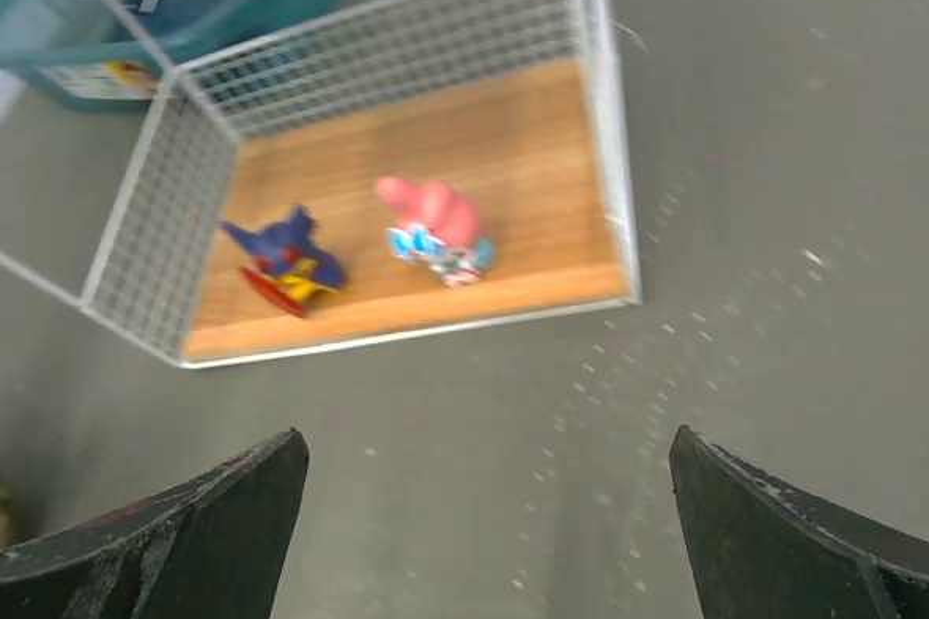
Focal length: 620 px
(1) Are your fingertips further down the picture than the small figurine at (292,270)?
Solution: Yes.
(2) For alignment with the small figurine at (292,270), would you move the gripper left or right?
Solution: Left.
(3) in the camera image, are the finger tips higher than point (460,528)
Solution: Yes.
